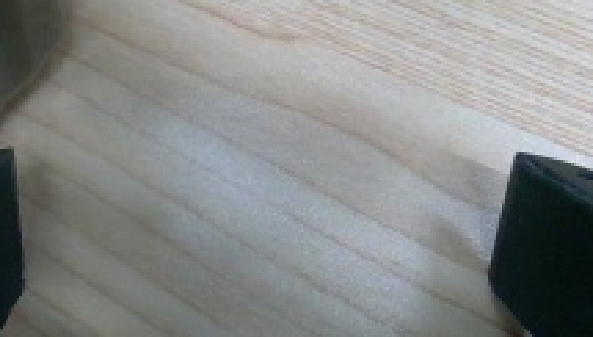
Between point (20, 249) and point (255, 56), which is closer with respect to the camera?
point (20, 249)

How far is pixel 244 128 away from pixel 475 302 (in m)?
0.050

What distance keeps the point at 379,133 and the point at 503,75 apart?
0.030 meters

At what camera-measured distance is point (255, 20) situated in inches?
4.98

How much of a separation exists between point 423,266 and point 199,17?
0.066 metres

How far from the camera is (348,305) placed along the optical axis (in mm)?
102

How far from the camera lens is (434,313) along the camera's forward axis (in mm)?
103

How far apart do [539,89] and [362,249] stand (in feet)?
0.168

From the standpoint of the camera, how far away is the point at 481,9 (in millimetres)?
135

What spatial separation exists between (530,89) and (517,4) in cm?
2.2

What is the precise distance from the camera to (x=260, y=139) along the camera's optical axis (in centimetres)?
11.4

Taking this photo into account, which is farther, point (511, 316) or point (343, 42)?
point (343, 42)

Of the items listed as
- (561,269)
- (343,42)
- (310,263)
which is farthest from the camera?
(343,42)

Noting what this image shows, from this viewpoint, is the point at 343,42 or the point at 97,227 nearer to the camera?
the point at 97,227

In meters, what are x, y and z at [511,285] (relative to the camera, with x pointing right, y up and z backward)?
(0.033, -0.018, -0.101)

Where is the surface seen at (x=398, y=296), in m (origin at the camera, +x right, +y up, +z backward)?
(0.016, -0.021, -0.104)

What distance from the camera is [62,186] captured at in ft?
0.339

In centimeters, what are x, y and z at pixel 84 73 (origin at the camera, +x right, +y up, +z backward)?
(-4.2, 1.9, -11.5)

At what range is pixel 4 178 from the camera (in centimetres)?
7.9

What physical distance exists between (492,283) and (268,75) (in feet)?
0.180

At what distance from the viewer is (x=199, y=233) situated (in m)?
0.103

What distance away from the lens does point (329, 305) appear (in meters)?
0.101

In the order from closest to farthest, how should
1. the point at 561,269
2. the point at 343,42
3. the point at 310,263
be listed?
the point at 561,269
the point at 310,263
the point at 343,42
